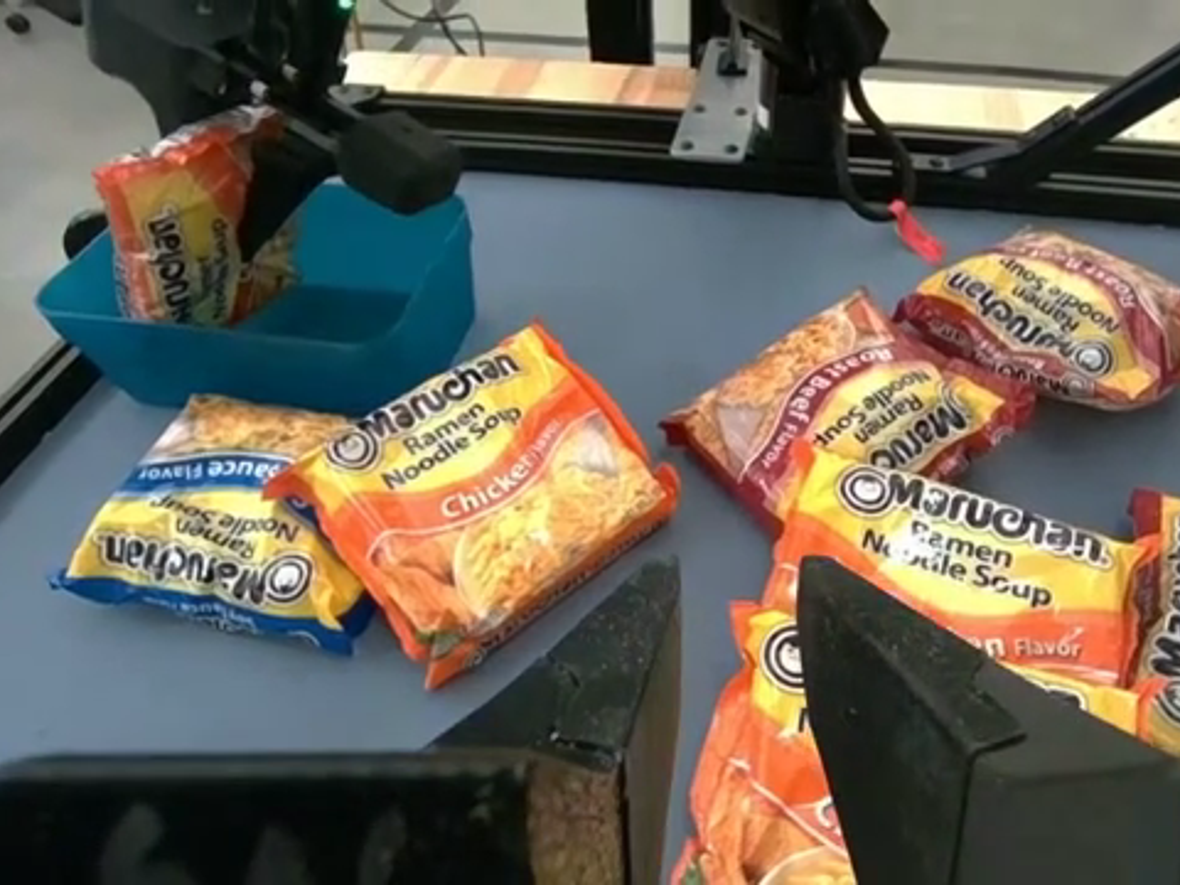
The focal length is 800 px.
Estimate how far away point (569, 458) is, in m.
0.35
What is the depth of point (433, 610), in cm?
30.1
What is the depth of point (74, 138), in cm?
235.2
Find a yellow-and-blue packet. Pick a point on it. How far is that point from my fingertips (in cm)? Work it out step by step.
Where the fingertips would meet: at (742, 589), depth ≈ 11.0 cm
Yellow-and-blue packet: at (195, 549), depth ≈ 32.0 cm
Ahead = object depth − fingertip depth = 32.0 − 11.0 = 21.0 cm
Right of the fingertips ≈ -20.1 cm
Down from the fingertips ≈ 2.1 cm
Total distance = √(ahead² + right² + down²) = √(21.0² + (-20.1)² + 2.1²) = 29.1 cm
